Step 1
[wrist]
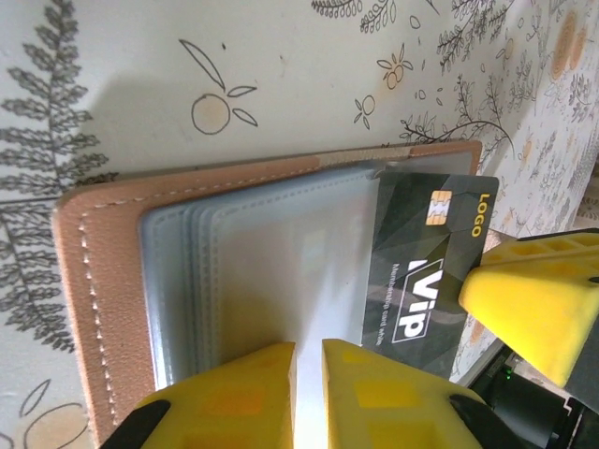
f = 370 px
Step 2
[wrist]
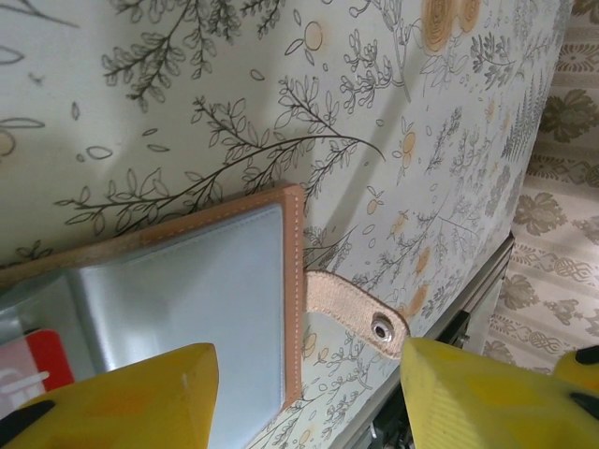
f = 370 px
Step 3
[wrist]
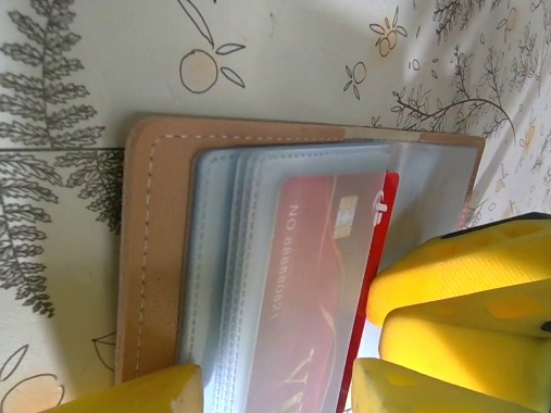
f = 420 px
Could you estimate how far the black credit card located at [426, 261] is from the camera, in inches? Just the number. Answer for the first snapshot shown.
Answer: 4.7
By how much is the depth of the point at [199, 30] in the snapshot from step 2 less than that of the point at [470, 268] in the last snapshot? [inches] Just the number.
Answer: 1.5
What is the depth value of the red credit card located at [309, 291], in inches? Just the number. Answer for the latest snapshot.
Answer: 4.2
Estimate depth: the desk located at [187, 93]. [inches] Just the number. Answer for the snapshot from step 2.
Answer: 3.7
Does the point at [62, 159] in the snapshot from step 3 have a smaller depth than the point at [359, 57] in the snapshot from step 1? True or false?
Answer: true
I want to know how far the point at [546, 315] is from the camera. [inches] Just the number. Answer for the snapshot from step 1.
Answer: 4.4
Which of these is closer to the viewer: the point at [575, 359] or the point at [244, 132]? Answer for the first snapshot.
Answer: point at [244, 132]
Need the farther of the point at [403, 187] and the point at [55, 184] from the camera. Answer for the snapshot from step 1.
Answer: point at [403, 187]
